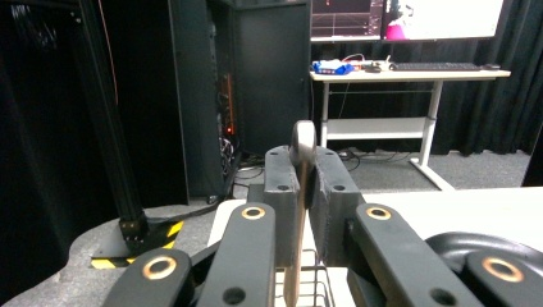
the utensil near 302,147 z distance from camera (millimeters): 94
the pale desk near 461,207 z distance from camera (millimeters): 533
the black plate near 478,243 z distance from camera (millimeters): 410
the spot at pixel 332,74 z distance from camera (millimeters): 1398
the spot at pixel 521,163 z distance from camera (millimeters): 2048
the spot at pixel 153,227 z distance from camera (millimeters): 1423
